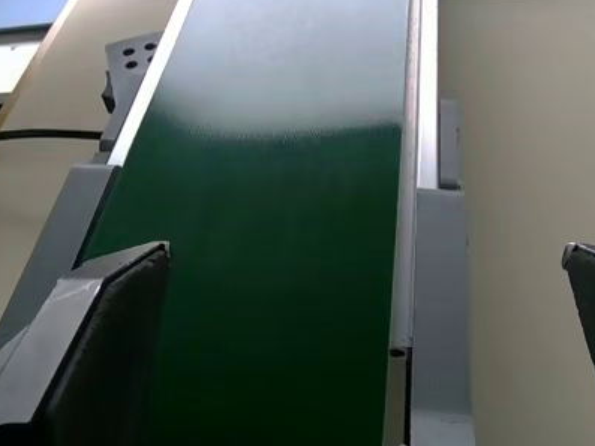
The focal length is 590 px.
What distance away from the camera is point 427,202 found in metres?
0.143

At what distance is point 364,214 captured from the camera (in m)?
0.143

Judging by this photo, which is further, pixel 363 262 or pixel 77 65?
pixel 77 65

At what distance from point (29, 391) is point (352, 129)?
0.378 feet

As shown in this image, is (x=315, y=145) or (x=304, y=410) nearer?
(x=304, y=410)

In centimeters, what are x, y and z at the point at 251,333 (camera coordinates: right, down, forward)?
(-1.0, 2.4, 12.7)

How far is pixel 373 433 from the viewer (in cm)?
11.3

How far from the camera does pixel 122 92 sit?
0.224 m

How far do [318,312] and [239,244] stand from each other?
2.7cm

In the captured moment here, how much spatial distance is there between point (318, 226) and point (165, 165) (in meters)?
0.048

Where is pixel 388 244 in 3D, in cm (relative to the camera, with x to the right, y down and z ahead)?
(2.1, 0.5, 13.7)

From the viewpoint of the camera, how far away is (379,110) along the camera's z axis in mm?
163

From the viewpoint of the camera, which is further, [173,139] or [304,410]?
[173,139]

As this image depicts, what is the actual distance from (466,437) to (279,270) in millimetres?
55

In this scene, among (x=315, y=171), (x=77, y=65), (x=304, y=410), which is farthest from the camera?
(x=77, y=65)

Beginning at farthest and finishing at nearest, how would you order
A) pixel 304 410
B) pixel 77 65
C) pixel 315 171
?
pixel 77 65 → pixel 315 171 → pixel 304 410

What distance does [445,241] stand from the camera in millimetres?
134

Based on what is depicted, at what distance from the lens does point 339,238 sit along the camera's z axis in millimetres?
140

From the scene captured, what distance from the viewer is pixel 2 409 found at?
2.39 inches

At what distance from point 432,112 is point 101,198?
9.2 cm

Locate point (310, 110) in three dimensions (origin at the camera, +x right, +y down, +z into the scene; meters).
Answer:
(0.004, -0.031, 0.165)

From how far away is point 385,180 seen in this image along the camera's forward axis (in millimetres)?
149
